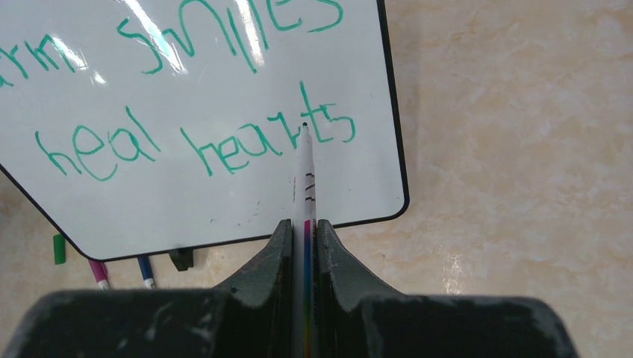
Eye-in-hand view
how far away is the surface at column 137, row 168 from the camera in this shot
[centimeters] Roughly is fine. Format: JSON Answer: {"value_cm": 33}
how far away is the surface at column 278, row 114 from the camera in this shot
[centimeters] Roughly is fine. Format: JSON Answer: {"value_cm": 29}
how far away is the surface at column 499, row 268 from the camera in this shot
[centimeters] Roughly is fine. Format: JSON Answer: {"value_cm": 34}
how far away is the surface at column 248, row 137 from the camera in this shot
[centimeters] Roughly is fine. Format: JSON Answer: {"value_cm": 30}
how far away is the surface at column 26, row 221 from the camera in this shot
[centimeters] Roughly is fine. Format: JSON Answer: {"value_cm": 48}
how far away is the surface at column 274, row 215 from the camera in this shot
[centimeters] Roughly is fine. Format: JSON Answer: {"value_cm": 36}
